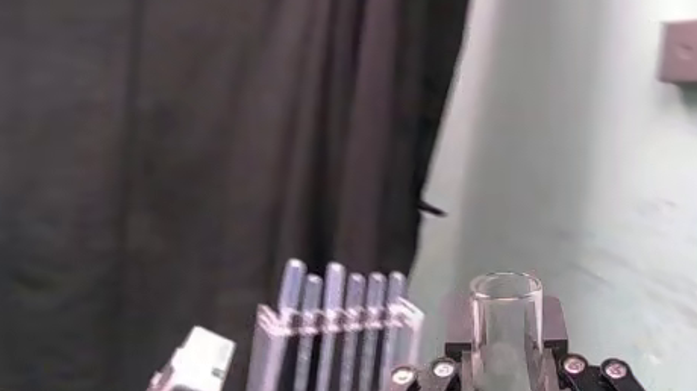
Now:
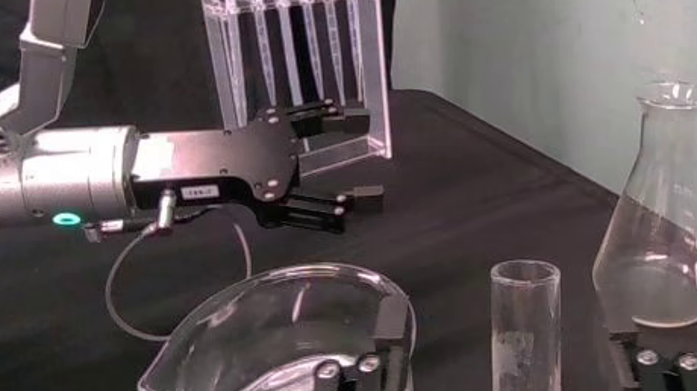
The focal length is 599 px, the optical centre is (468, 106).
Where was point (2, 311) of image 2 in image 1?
out of view
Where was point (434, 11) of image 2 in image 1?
[447, 280]
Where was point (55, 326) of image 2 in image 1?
out of view
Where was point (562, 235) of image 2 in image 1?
out of view
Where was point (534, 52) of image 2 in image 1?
hidden
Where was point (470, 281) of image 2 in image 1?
out of view
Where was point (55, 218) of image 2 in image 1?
out of view
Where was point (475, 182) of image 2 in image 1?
out of view
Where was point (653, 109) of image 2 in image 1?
out of view
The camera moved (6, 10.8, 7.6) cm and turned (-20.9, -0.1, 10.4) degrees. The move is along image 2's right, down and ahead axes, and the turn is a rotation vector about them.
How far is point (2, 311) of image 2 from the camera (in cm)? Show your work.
Match in image 1: out of view, so can't triangulate
Depth ≈ 43.3 cm
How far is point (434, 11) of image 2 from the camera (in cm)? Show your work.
Match in image 1: (447, 280)
Lens distortion: small
With the camera's turn undone = (447, 280) rotated by (20.9, 0.1, -10.4) degrees = (460, 59)
Shift in y = 59 − 11 = 48 px
Pixels from centre = 59 − 106 = -47 px
Depth = (focal length × move down − pixels from centre × move ahead) / shift = (599 × 10.8 − (-47) × 7.6) / 48 = (6469.2 − (-357.2)) / 48 = 6826.4 / 48 = 142.2 cm
